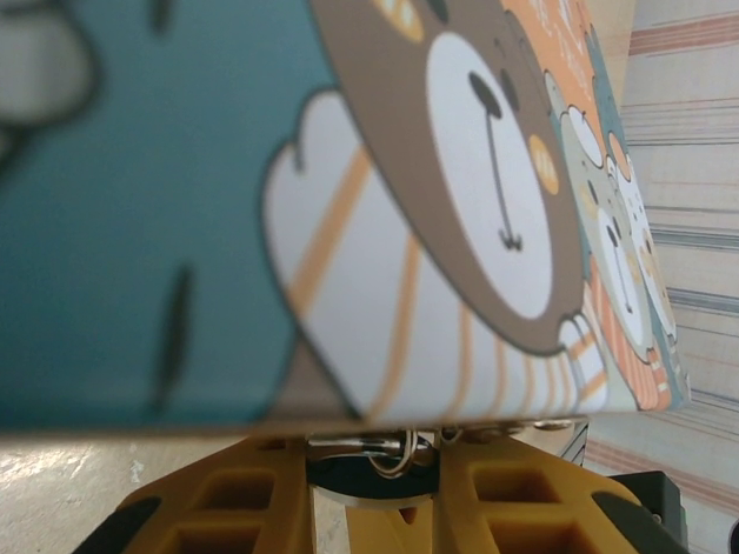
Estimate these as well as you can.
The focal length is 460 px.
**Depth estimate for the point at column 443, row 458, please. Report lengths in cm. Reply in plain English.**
The camera sees the point at column 443, row 458 at a depth of 7.2 centimetres.

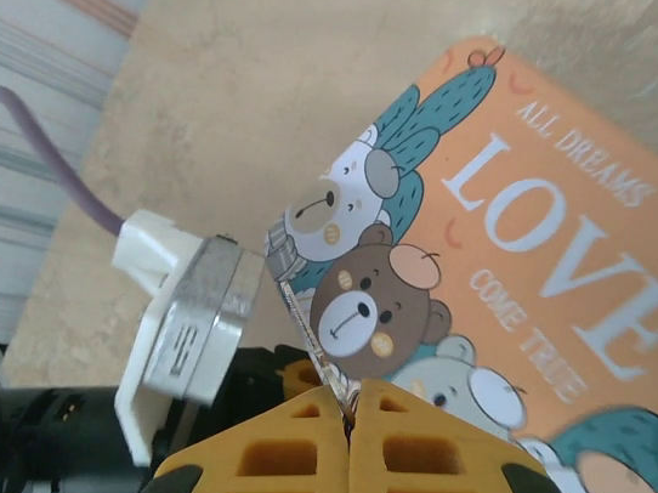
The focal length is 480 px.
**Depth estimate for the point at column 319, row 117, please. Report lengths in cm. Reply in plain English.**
The camera sees the point at column 319, row 117 at a depth of 33.3 centimetres.

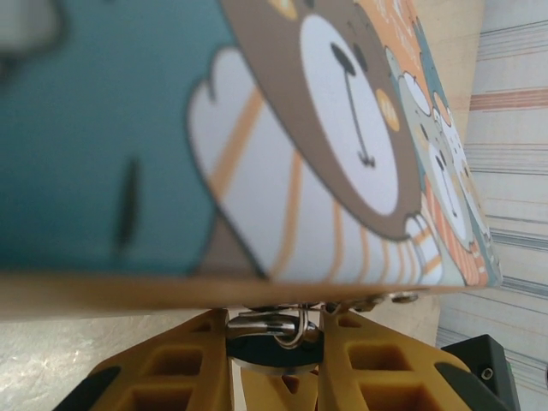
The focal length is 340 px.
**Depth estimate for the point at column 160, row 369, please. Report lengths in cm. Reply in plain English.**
The camera sees the point at column 160, row 369 at a depth of 6.5 centimetres.

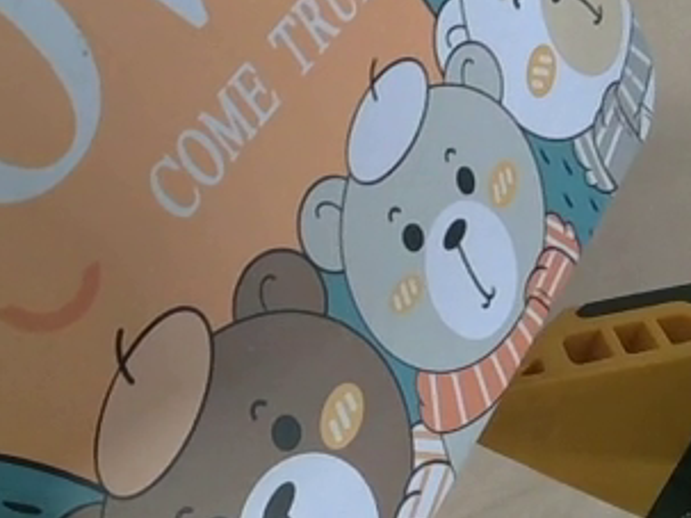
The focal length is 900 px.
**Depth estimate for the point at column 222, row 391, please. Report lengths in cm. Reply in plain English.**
The camera sees the point at column 222, row 391 at a depth of 11.1 centimetres.

